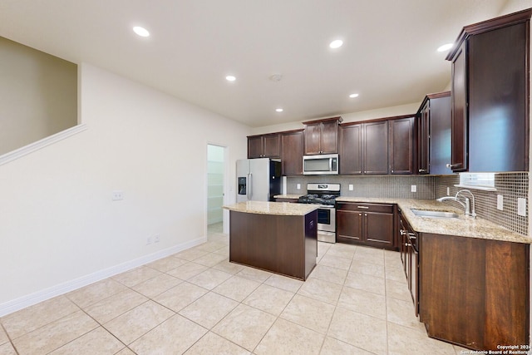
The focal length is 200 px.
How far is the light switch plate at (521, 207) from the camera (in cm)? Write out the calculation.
Opposite edges: (521, 197), (521, 216)
Actual size ≈ 13.6 cm
Size in the image = 216 - 197 = 19 px
Depth = focal length * actual size / size in the image = 200 * 13.6 / 19 = 143.2 cm
